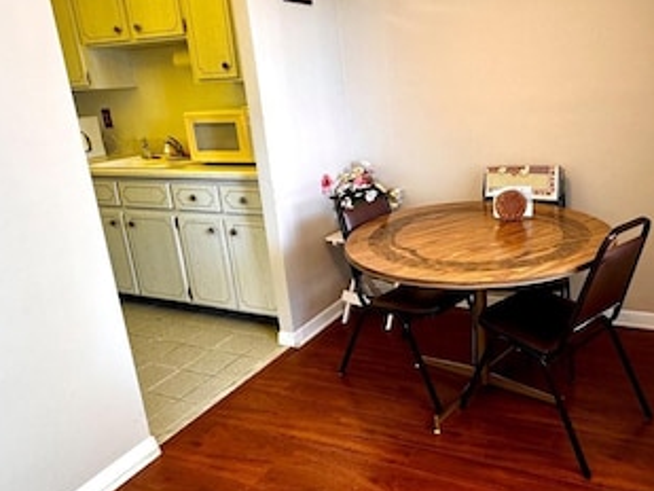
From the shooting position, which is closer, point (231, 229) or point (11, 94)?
point (11, 94)

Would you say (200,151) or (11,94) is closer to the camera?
(11,94)

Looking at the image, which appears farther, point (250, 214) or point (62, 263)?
point (250, 214)

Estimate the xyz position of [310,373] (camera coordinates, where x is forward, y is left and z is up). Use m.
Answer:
(2.73, 0.04, -0.64)

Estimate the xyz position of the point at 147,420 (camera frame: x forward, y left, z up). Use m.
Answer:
(2.43, 0.70, -0.72)

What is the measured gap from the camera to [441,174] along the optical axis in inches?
120

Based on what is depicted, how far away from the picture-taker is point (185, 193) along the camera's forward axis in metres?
3.27

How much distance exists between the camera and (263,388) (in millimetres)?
2666

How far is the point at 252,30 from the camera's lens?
8.56 feet

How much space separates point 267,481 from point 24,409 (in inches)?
32.0

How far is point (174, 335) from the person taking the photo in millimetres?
3374

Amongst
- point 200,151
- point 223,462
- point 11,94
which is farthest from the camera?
point 200,151

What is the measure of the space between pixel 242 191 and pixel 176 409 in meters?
1.16

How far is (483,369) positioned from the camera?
2.19m

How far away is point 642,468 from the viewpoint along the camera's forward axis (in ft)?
5.59

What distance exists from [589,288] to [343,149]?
6.55 ft

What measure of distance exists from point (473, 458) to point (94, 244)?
156 centimetres

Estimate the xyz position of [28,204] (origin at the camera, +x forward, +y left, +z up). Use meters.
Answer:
(1.87, 0.88, 0.13)

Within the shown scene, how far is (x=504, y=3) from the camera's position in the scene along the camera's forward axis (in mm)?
2593

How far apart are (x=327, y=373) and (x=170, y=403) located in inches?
28.3

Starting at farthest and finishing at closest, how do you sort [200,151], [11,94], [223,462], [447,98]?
[200,151], [447,98], [223,462], [11,94]

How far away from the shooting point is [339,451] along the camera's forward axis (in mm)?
2120

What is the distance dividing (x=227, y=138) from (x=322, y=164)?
611mm
